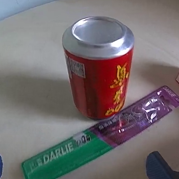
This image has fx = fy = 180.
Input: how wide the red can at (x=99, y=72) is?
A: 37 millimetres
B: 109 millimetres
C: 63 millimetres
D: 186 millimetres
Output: C
